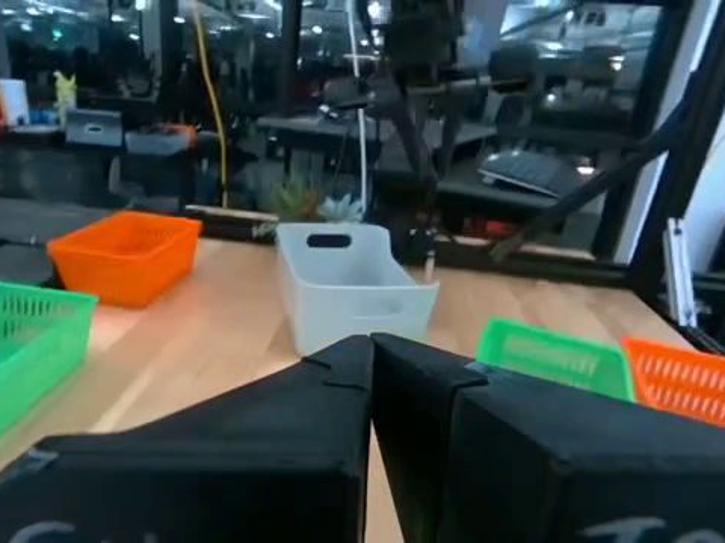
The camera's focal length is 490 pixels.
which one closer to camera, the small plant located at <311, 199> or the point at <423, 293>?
The point at <423, 293>

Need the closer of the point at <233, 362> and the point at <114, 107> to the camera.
The point at <233, 362>

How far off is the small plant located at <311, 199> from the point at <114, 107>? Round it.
Approximately 187cm

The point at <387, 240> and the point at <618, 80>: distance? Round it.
Approximately 269cm

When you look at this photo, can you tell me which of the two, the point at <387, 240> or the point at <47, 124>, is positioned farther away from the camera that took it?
The point at <47, 124>

